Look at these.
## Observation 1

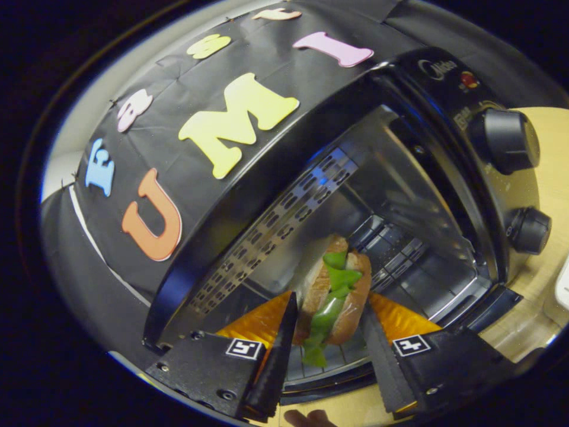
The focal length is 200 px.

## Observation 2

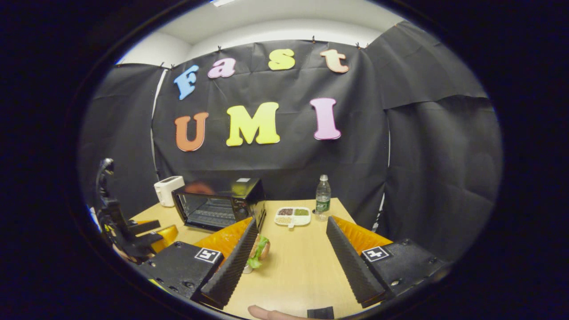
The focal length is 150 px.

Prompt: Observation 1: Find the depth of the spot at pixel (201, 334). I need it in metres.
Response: 0.061 meters from the camera.

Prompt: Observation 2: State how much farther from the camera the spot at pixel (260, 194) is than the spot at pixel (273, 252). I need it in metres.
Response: Around 0.230 meters, I think.

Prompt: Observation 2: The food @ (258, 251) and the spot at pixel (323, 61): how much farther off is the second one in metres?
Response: Just about 0.458 meters.

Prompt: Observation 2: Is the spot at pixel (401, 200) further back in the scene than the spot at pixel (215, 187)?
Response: yes

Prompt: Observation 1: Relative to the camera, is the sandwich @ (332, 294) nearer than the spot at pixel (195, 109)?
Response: yes

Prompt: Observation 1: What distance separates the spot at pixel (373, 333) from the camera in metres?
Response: About 0.068 meters from the camera.

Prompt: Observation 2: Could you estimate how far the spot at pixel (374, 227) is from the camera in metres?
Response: Its depth is about 0.891 meters.

